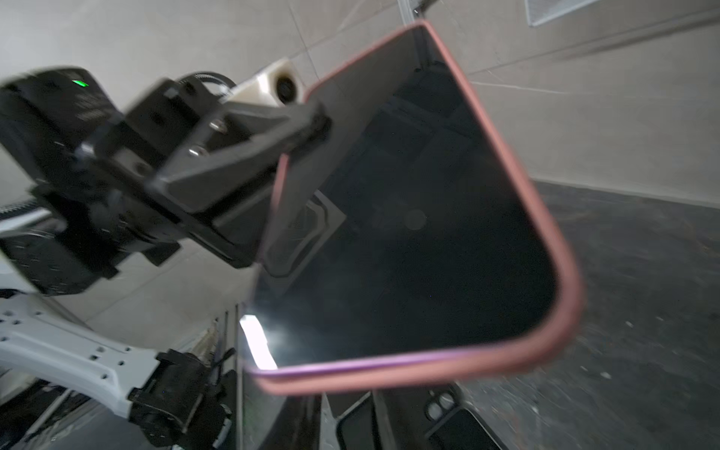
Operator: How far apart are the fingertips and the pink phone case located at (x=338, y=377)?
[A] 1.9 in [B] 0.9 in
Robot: A
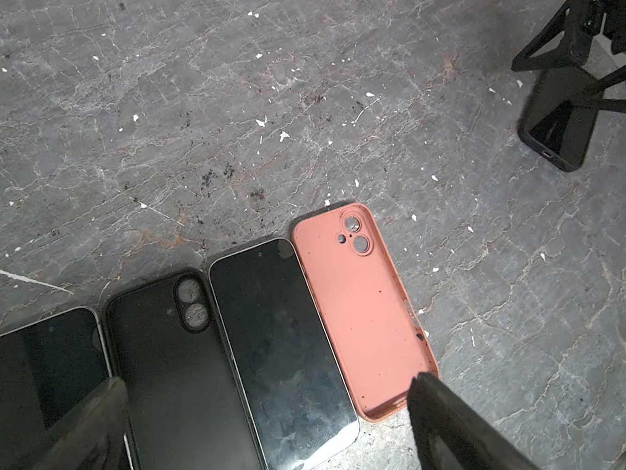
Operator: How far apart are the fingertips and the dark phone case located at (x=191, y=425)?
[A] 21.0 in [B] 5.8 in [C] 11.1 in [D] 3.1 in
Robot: B
